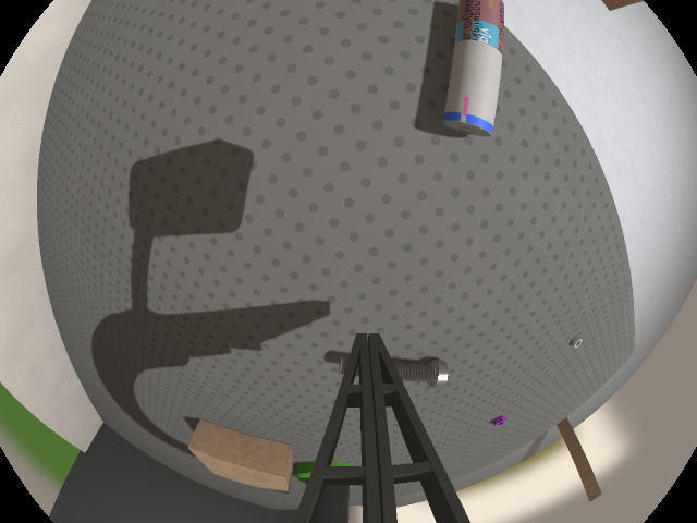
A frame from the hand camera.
(1) distance from camera to the box seen at <243, 457>? (in centimeters) A rough figure will do.
Solution: ~19 cm
(2) How far does the camera sit from the battery seen at <476, 68>? (in centimeters) A rough figure will do.
Solution: ~6 cm
(3) how far apart the battery seen at <476, 68> and the bolt seen at <414, 372>
(in centimeters) A rough figure will do.
Solution: ~16 cm
